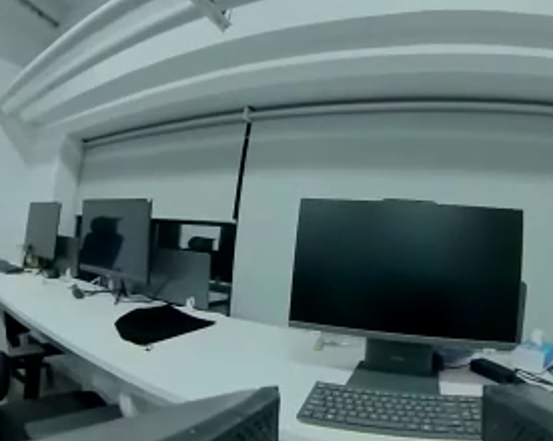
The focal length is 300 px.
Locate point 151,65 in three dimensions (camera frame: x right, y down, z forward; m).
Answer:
(-0.784, -0.907, 1.780)

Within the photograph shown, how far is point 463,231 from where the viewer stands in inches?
22.78

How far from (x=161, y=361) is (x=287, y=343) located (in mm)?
384

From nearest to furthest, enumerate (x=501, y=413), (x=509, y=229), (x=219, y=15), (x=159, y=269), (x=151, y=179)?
1. (x=501, y=413)
2. (x=509, y=229)
3. (x=219, y=15)
4. (x=159, y=269)
5. (x=151, y=179)

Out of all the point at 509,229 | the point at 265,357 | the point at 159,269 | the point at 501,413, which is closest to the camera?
the point at 501,413

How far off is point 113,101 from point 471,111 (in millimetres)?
2382

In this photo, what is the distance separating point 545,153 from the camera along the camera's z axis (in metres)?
0.917

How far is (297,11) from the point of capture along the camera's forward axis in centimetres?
128.2

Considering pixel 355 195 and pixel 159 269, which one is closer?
pixel 355 195

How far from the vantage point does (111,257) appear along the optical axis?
154.9cm

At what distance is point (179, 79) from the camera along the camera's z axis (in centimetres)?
183.4

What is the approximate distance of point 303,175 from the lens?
149.5 cm

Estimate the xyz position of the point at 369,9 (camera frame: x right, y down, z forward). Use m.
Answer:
(0.326, -0.892, 1.094)

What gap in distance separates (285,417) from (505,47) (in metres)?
1.452

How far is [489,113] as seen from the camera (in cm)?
106.5

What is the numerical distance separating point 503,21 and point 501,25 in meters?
0.024

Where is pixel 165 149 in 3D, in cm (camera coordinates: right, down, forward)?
(-74.7, -46.6, 208.2)

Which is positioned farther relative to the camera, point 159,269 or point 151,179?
point 151,179

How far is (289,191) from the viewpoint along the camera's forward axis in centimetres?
152.3

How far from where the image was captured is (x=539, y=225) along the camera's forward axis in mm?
902

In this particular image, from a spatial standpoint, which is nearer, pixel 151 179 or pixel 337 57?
pixel 337 57

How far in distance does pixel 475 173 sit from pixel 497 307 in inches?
30.30

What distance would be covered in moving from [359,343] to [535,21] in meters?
1.394
